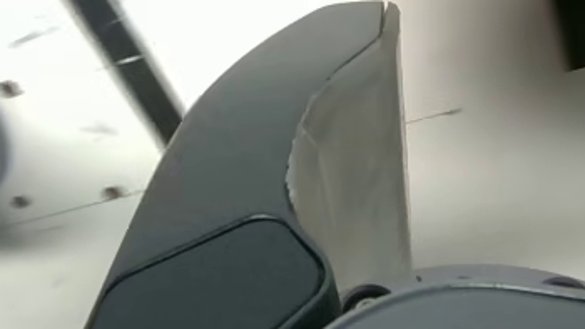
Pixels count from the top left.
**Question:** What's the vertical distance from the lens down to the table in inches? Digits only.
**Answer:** 9.7

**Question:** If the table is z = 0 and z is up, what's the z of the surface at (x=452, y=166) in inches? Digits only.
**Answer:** 0.0

